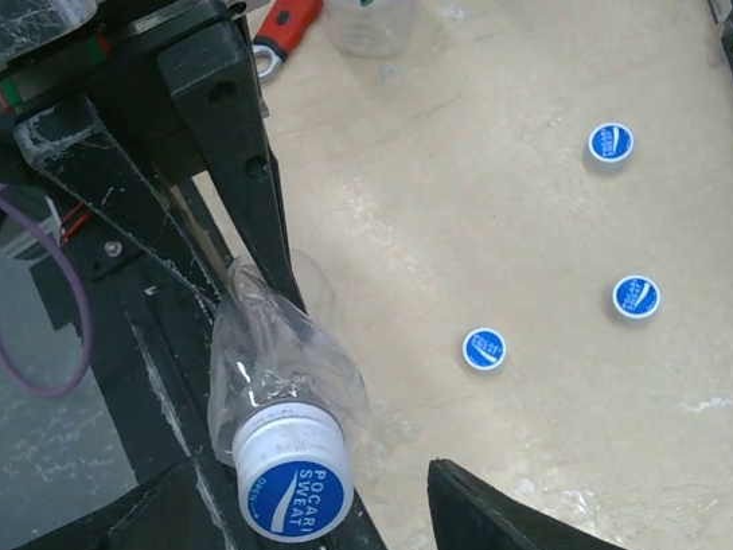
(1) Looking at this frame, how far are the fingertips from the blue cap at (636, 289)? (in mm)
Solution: about 320 mm
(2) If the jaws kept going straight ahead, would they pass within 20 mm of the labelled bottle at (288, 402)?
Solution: yes
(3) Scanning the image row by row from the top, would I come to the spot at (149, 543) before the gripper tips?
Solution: no
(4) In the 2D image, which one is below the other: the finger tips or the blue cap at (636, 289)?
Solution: the finger tips
